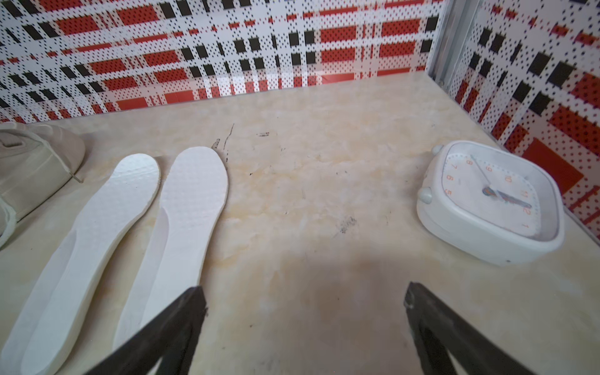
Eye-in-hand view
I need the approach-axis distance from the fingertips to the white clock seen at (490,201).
About 3.1 in
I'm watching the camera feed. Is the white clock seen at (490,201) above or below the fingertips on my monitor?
Above
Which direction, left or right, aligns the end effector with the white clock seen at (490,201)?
Right
